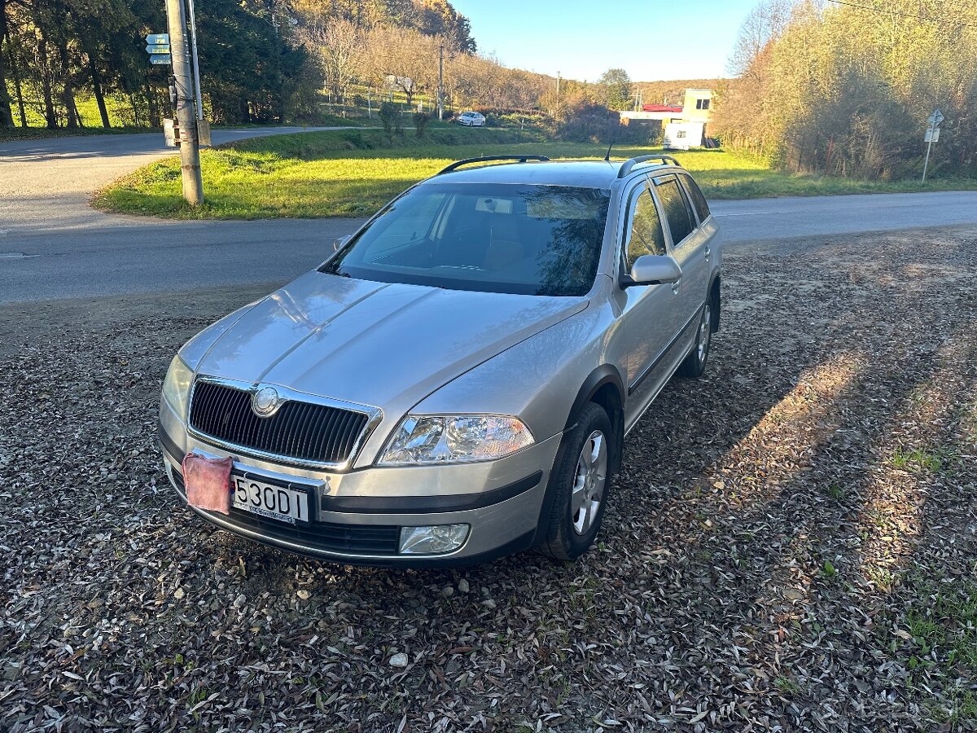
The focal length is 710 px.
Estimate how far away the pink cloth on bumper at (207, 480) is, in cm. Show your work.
Edge pixels: (204, 455), (204, 510)
Real size ≈ 22.0 cm
Size in pixels = 510 - 455 = 55 px
Depth = focal length * real size / size in pixels = 710 * 22.0 / 55 = 284.0 cm
